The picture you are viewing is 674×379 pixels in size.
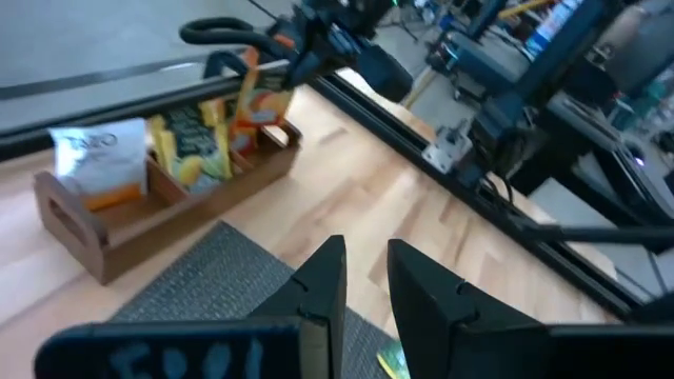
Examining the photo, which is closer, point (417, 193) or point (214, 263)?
point (214, 263)

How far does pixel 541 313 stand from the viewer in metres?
0.480

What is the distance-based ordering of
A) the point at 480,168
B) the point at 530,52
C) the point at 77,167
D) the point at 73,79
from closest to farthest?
the point at 77,167, the point at 480,168, the point at 530,52, the point at 73,79

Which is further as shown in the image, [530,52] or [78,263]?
[530,52]

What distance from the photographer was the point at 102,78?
1636 millimetres

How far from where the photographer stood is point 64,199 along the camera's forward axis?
0.763ft

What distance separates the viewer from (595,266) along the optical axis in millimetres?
598

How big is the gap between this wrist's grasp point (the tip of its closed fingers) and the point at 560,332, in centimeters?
7.4

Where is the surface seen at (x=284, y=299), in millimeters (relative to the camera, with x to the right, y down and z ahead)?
(-11, 21, 66)

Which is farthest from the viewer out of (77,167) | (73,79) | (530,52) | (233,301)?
(73,79)

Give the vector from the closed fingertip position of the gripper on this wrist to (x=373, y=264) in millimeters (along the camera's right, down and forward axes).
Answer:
(30, 67, 298)

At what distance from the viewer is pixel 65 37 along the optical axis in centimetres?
171.8

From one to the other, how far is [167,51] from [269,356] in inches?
94.25

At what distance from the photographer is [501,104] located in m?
0.518

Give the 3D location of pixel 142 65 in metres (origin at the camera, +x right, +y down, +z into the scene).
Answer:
(-1.068, -0.688, 1.830)

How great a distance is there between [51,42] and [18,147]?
6.190ft

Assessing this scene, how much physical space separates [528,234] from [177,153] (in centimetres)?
54.3

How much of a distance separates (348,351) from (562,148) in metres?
0.786

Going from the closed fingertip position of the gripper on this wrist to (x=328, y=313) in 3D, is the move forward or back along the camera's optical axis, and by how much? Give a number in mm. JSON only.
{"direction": "back", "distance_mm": 47}

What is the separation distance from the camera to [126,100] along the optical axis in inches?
15.41

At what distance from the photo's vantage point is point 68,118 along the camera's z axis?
0.338m

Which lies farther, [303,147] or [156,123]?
[303,147]

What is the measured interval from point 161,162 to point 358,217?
243 mm

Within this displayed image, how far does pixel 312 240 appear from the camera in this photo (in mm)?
391

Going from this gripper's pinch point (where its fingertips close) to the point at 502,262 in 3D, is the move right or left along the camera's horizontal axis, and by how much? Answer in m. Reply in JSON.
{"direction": "right", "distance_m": 0.241}

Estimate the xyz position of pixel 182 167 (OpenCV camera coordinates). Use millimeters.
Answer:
(-150, -24, 325)

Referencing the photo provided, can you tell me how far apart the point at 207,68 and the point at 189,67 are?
1.706m
